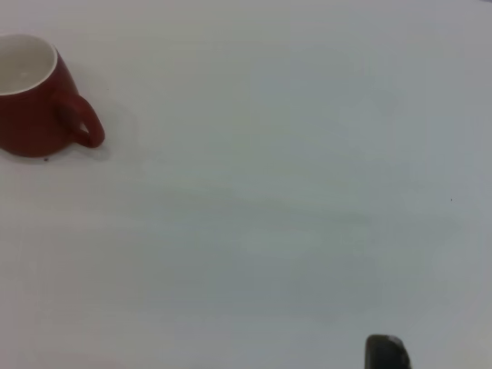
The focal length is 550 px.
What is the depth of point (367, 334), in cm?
48.3
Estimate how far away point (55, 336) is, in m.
0.46
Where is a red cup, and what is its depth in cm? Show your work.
Pixel: (45, 113)
Opposite edges: (52, 44), (52, 153)
Size in pixels = 153 - 44 = 109 px
Actual size ≈ 10.2 cm
Distance = focal length × actual size / size in pixels = 550 × 10.2 / 109 = 51.5 cm
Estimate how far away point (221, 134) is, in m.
0.58
